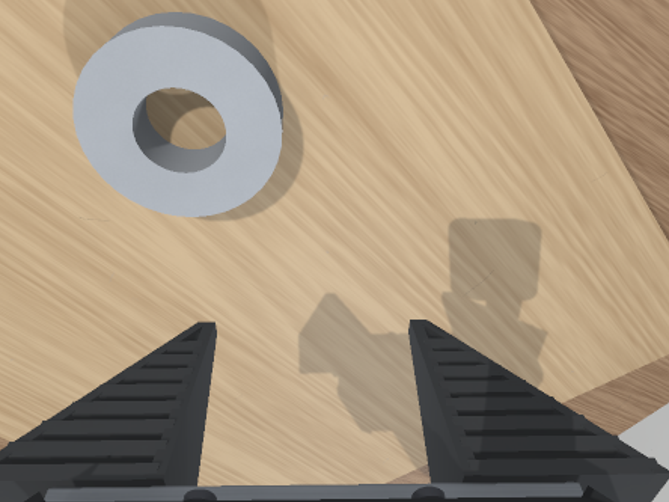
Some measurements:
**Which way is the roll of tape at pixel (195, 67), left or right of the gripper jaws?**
Left, no doubt.

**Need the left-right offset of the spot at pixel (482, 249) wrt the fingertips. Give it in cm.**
It comes to 7.9 centimeters to the right.

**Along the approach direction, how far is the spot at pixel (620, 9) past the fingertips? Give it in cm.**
9.7 centimeters along the approach axis.

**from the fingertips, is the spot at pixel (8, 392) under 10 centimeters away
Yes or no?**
no

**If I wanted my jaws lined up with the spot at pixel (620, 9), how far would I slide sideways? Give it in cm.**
Probably 10.8 centimeters to the right.

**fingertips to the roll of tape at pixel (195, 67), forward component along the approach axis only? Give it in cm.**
7.2 centimeters along the approach axis.

